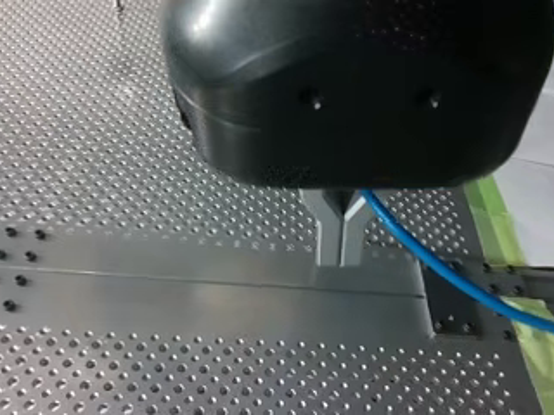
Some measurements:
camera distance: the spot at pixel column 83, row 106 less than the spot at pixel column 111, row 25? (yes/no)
yes
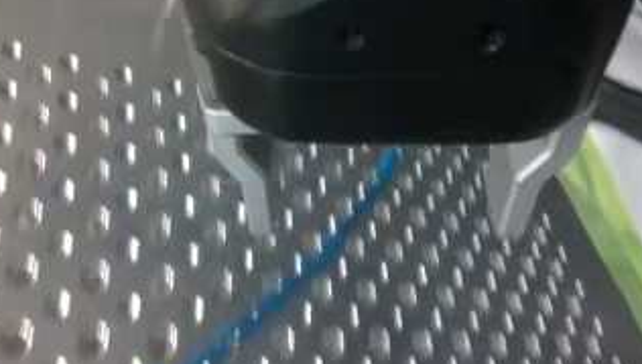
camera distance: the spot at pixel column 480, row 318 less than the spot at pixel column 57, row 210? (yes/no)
no
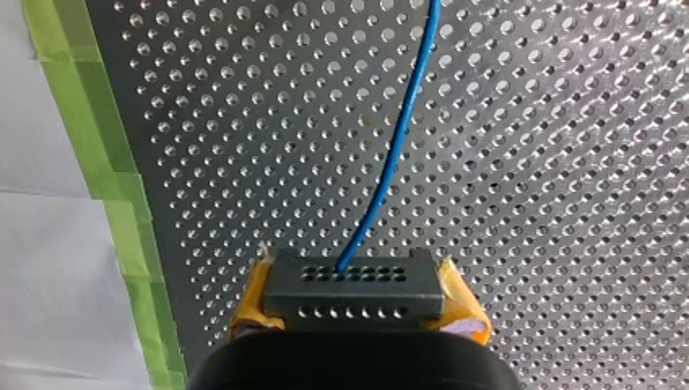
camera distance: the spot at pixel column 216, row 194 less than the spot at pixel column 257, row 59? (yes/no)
no
